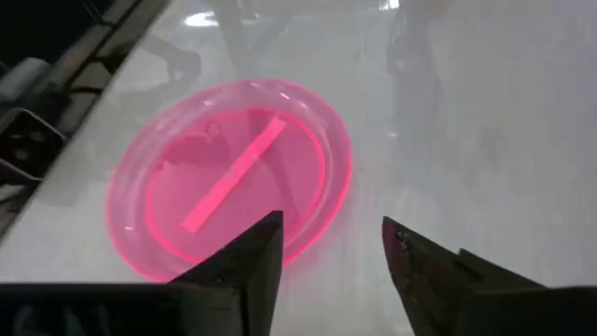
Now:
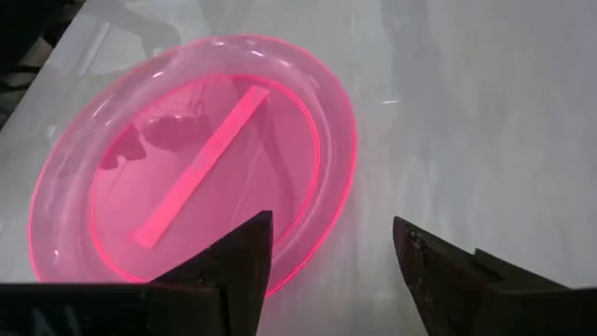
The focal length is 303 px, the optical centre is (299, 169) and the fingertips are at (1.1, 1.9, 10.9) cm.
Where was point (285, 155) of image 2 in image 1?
[300, 171]
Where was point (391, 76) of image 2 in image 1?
[392, 116]
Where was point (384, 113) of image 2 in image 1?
[383, 145]
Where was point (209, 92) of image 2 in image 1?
[241, 121]
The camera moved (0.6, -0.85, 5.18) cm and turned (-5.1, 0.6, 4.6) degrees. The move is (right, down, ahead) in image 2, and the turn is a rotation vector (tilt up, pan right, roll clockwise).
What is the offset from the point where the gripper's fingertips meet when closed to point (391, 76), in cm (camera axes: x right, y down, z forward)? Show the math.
Same point in image 1: (392, 116)
Lens distortion: small
Without the rotation = (392, 116) rotated by (5.1, -0.6, -4.6) degrees = (385, 81)
Shift in x = 385 - 391 = -6 px, too small to triangulate
Depth ≈ 16.0 cm
Right of the camera = (x - centre x) * depth / focal length = (391 - 299) * 16.0 / 303 = 4.9 cm
Down from the camera = (y - centre y) * depth / focal length = (76 - 169) * 16.0 / 303 = -4.9 cm
Offset = (right, down, depth) - fingertips = (4.9, -4.9, 16.0) - (1.1, 1.9, 10.9) = (3.8, -6.8, 5.1) cm
Would the fingertips close on that exact spot? no
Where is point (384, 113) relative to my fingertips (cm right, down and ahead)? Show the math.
Same point in image 1: (383, 145)
Lens distortion: small
Without the rotation = (383, 145) rotated by (5.1, -0.6, -4.6) degrees = (377, 111)
Shift in x = 377 - 384 = -7 px, too small to triangulate
Depth ≈ 15.0 cm
Right of the camera = (x - centre x) * depth / focal length = (384 - 299) * 15.0 / 303 = 4.2 cm
Down from the camera = (y - centre y) * depth / focal length = (113 - 169) * 15.0 / 303 = -2.8 cm
Offset = (right, down, depth) - fingertips = (4.2, -2.8, 15.0) - (1.1, 1.9, 10.9) = (3.1, -4.7, 4.1) cm
Would the fingertips close on that exact spot? no
